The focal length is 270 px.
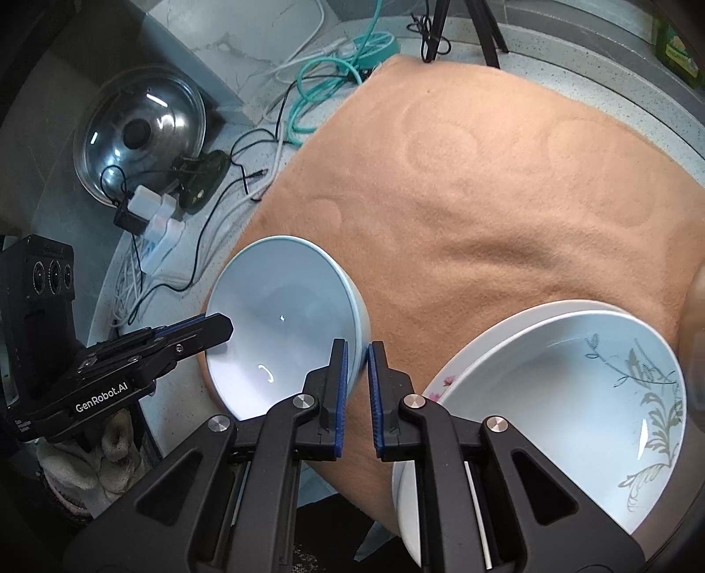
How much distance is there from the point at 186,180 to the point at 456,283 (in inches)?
20.35

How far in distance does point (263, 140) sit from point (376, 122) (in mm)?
228

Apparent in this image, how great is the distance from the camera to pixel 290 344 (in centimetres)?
16.0

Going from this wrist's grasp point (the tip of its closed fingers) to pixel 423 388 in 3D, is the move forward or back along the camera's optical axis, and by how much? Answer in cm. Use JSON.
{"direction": "forward", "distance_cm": 3.7}

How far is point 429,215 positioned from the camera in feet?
0.650

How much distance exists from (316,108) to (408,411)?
426 mm

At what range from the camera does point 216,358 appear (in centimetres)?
15.3

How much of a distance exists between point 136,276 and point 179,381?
290mm

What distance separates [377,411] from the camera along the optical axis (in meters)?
0.076

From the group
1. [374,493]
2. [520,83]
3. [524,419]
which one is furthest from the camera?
[520,83]

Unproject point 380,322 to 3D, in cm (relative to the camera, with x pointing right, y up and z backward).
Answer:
(2.0, -3.1, -19.2)

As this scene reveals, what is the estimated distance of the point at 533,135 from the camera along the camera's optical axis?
177 mm

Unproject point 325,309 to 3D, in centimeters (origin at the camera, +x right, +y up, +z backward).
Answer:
(-1.5, -1.7, -14.9)

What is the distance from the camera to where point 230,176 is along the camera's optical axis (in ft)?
1.297

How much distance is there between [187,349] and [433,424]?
0.450 ft

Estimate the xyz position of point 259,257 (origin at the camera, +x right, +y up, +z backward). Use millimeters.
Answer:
(-57, 13, -156)

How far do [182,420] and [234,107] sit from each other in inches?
21.32

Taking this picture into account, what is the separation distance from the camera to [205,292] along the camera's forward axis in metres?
0.332

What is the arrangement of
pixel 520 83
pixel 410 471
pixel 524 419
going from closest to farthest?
1. pixel 410 471
2. pixel 524 419
3. pixel 520 83

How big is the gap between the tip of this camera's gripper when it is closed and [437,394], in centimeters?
5.6

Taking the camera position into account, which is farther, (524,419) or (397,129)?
(397,129)

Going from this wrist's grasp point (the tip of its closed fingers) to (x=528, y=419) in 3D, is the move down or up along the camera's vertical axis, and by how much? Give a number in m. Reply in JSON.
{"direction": "down", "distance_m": 0.051}

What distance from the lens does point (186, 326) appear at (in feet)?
0.459

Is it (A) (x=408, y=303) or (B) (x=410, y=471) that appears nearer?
(B) (x=410, y=471)

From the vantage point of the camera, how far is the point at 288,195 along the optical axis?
0.267 meters

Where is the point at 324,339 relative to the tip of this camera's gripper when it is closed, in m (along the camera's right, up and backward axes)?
(-0.017, 0.003, -0.020)
